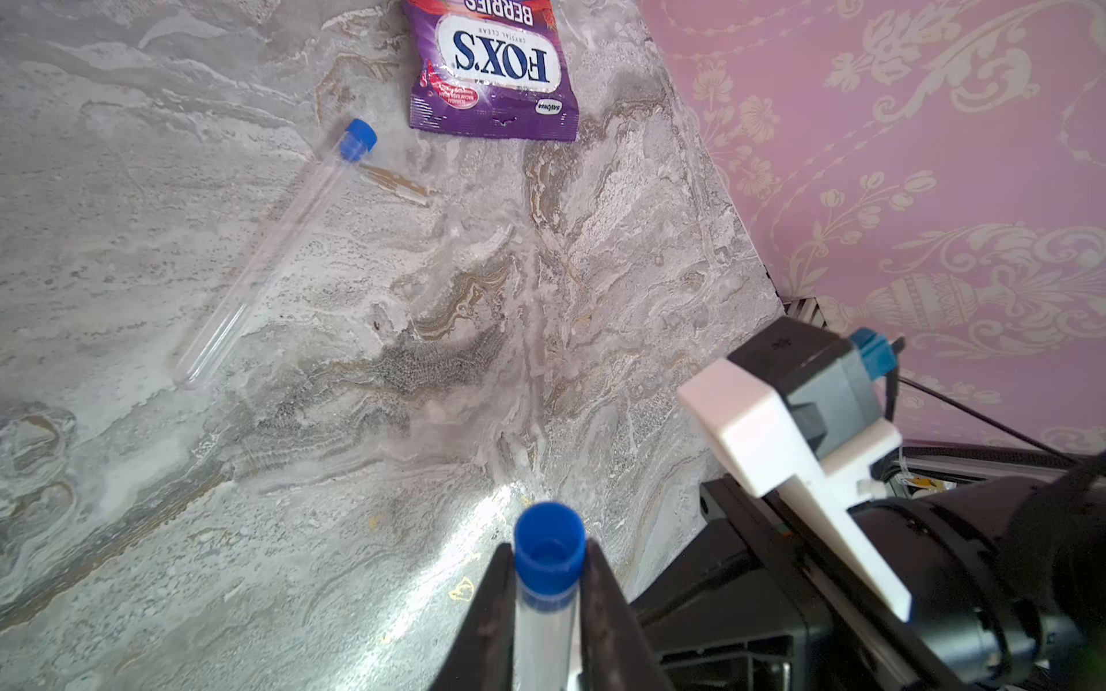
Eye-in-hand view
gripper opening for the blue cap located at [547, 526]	1.5 cm
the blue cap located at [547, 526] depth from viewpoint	8.7 cm
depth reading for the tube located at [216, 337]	19.4 cm
